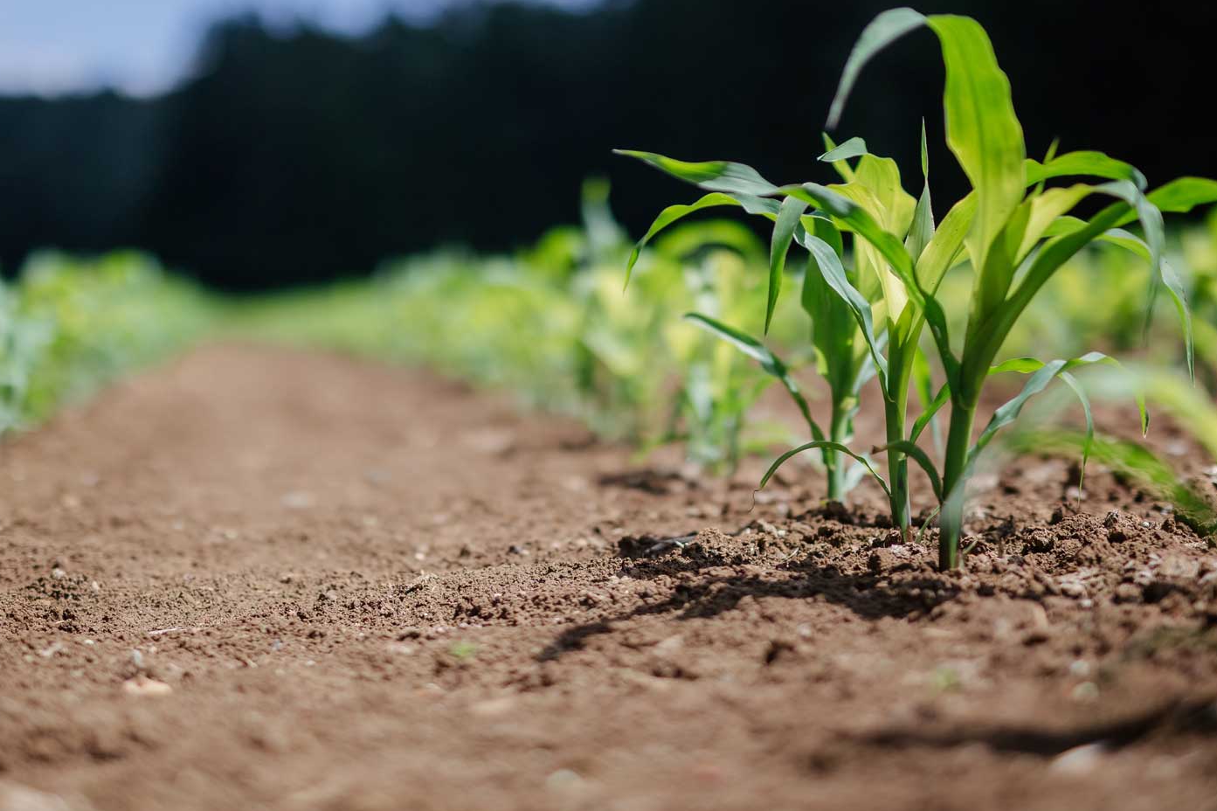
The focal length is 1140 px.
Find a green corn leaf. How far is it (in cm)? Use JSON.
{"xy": [965, 112], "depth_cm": 55.8}
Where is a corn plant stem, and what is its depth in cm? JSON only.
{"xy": [898, 429], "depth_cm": 67.2}
